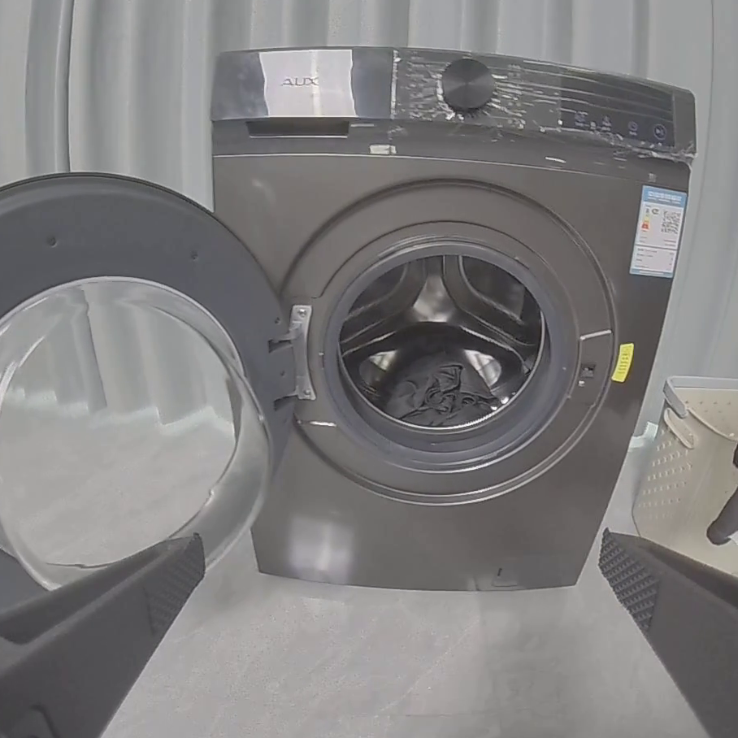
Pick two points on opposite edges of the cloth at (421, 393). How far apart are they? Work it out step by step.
True size ≈ 18.9 cm
Opposite edges: (387, 400), (484, 381)
Apparent size = √((484 − 387)² + (400 − 381)²) = 99 px
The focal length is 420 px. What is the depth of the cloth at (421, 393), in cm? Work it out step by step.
Distance = focal length × true size ÷ apparent size = 420 × 18.9 ÷ 99 = 80.2 cm
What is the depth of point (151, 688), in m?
0.474
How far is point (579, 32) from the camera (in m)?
0.897
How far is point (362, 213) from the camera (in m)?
0.501
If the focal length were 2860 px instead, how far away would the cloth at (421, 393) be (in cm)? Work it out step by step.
Distance = focal length × true size ÷ apparent size = 2860 × 18.9 ÷ 99 = 546.0 cm
